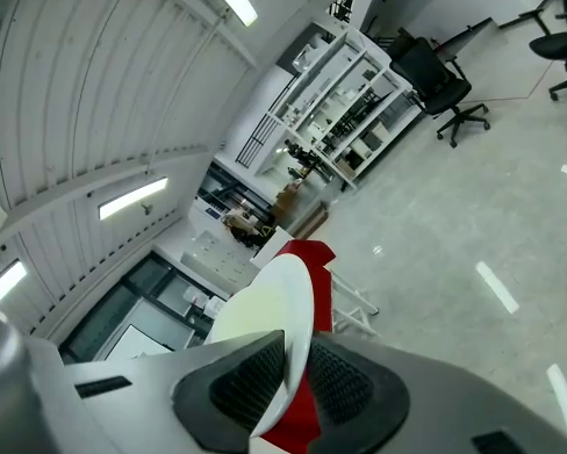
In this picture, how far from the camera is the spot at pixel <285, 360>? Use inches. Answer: about 3.0 inches
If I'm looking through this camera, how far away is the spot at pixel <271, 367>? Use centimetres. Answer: about 6.6 centimetres
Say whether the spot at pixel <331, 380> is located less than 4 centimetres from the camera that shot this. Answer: nope
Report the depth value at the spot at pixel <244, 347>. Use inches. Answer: about 2.4 inches
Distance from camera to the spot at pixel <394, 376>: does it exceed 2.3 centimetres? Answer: yep
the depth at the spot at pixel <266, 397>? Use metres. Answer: about 0.061 metres
